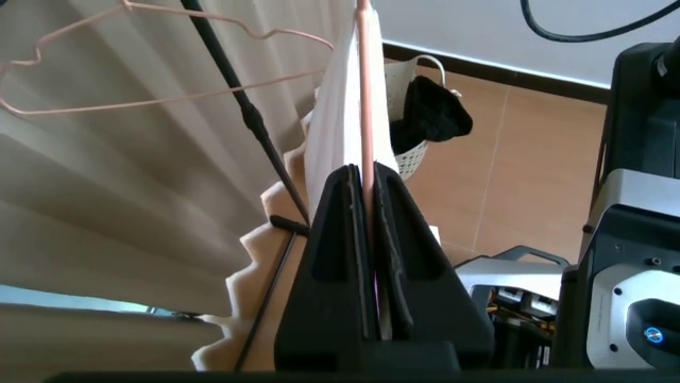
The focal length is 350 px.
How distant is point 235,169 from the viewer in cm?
110.4

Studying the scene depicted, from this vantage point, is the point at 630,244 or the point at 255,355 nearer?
the point at 630,244

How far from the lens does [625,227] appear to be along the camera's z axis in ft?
1.375

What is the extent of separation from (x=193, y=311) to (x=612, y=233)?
1034mm

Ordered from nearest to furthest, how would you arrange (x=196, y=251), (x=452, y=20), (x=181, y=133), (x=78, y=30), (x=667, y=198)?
1. (x=667, y=198)
2. (x=78, y=30)
3. (x=181, y=133)
4. (x=196, y=251)
5. (x=452, y=20)

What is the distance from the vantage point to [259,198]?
1.370 meters

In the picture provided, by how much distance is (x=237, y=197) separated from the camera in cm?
114.9

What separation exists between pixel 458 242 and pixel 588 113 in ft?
2.665

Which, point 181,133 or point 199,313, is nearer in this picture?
point 181,133

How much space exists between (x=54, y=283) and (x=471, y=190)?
1.327 meters

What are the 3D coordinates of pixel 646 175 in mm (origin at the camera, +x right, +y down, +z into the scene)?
(381, -20, 423)

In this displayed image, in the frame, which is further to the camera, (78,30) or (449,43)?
(449,43)

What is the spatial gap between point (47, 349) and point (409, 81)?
48.80 inches

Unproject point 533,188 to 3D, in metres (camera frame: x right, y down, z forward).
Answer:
(0.784, -0.009, 1.374)

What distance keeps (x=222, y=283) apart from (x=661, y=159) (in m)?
1.239

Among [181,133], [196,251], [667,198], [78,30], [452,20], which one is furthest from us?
[452,20]

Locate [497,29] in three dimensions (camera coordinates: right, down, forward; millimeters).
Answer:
(642, -645, 1375)

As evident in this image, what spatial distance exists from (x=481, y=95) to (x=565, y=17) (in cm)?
42.9

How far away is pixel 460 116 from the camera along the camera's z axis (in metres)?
1.145

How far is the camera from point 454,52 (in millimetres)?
1562

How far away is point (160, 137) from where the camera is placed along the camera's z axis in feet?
2.472

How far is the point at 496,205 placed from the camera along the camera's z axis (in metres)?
1.370

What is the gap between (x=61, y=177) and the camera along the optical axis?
1.827 feet
